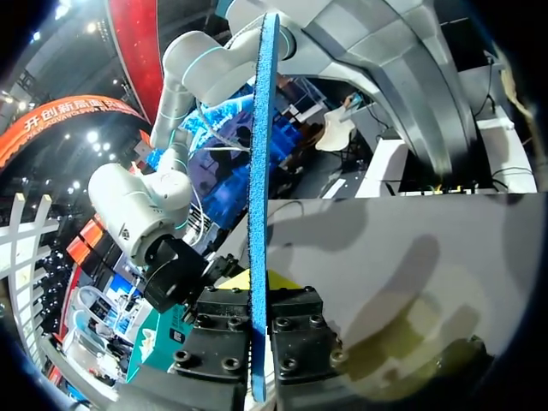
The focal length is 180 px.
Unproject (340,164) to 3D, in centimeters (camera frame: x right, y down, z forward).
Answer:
(95.3, -52.6, 221.4)

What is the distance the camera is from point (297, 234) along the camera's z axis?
489 millimetres

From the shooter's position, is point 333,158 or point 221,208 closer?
point 333,158

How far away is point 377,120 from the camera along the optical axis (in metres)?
0.814

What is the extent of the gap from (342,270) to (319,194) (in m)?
1.931

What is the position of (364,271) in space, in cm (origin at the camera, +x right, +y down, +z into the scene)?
(15.9, 10.9, 25.4)

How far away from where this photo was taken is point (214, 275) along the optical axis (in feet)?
0.695

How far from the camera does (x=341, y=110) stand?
65.83 inches

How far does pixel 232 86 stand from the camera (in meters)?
0.311

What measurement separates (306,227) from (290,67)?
47.0 centimetres

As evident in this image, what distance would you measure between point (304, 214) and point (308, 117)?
14.783 feet

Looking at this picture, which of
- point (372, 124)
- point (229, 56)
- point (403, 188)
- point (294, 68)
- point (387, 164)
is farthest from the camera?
point (372, 124)

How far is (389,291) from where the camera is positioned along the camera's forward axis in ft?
0.632

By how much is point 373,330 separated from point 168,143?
0.680 metres

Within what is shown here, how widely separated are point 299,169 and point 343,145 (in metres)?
1.683

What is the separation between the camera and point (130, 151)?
5161 millimetres

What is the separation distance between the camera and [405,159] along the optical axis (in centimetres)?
60.9

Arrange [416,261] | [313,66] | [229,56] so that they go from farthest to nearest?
[313,66]
[229,56]
[416,261]

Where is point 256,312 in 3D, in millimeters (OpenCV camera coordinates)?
(-5, 49, 71)

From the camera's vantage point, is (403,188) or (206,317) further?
(403,188)

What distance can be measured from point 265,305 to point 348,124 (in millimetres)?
1920

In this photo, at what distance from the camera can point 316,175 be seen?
2.595 meters

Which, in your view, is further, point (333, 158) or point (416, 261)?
point (333, 158)
